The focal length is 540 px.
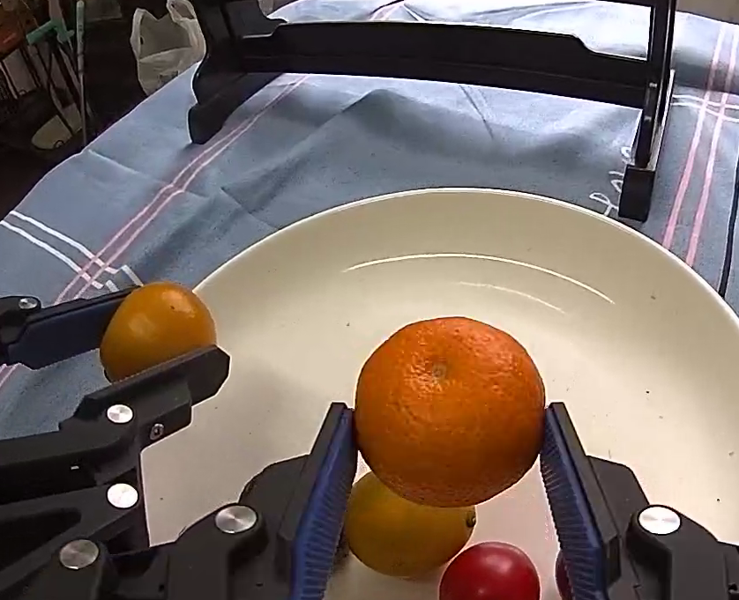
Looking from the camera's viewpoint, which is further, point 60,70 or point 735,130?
point 60,70

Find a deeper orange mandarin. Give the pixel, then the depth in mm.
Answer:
(448,409), 106 mm

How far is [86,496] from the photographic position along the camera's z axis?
3.91 inches

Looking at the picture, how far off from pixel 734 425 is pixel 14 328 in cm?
24.3

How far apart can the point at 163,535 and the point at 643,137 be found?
293mm

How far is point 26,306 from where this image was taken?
0.504 feet

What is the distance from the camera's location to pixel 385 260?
0.830 feet

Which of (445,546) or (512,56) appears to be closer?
(445,546)

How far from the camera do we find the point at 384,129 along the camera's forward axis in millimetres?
356

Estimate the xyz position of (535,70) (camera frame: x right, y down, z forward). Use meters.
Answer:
(0.100, -0.143, 0.305)

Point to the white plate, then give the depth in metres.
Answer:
[737,385], 0.158 metres

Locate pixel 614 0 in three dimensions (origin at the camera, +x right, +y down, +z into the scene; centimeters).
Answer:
(13.1, -16.8, 24.6)

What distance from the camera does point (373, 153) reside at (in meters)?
0.345

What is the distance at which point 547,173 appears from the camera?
0.302 m

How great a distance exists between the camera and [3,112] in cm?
265.6

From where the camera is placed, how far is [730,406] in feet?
0.519

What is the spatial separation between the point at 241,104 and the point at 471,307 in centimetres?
31.4

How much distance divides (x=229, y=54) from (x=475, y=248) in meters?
0.309
